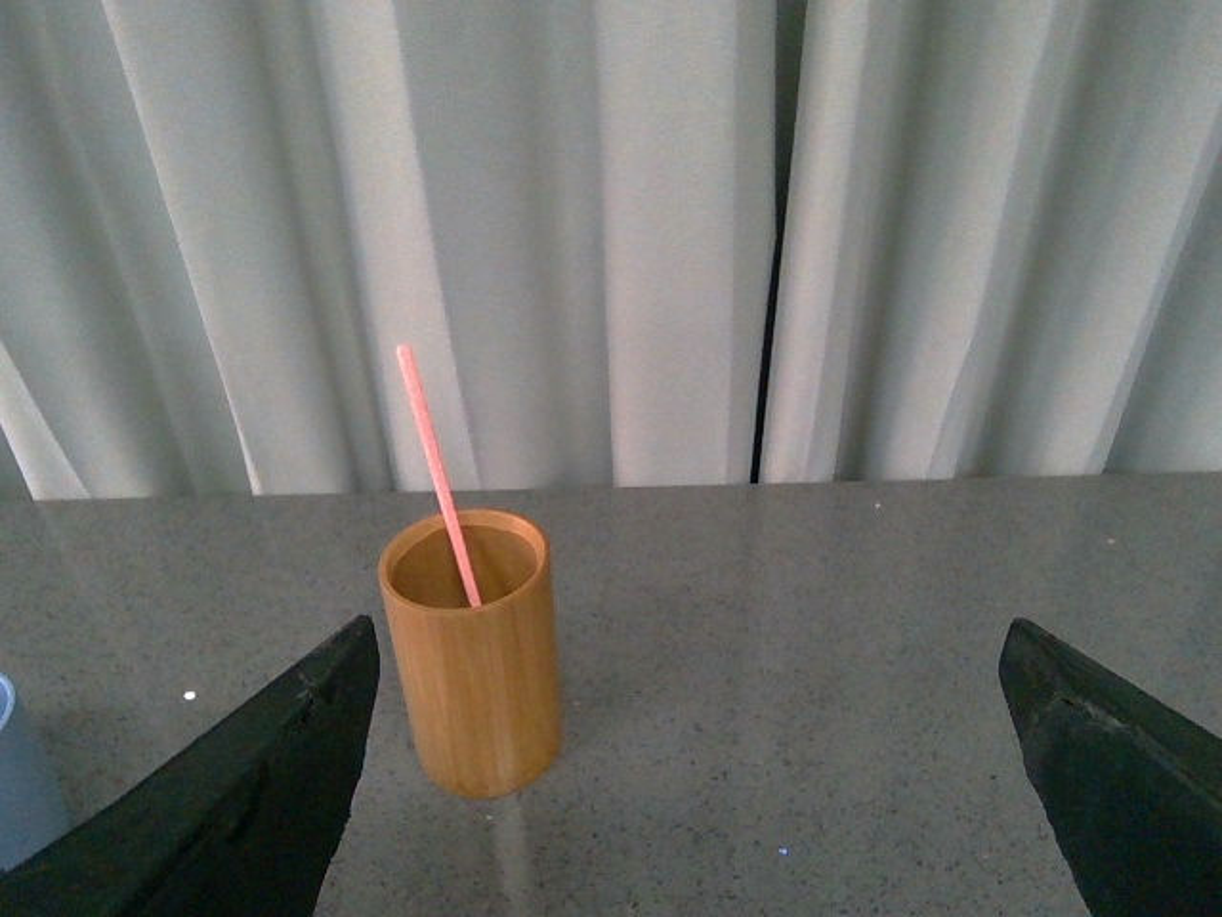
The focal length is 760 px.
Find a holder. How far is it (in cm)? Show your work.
Location: (472, 650)
Edge pixels: (396, 660), (556, 648)
Apparent size = √((556 − 396)² + (660 − 648)²) = 160 px
True size ≈ 7.6 cm
Distance from the camera = focal length × true size / apparent size = 760 × 7.6 / 160 = 36.1 cm
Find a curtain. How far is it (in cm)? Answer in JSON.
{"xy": [772, 249], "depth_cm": 58.7}
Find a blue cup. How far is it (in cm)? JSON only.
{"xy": [25, 793], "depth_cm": 33.6}
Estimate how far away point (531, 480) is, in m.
0.679
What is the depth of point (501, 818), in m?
0.388
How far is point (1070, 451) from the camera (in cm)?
67.7
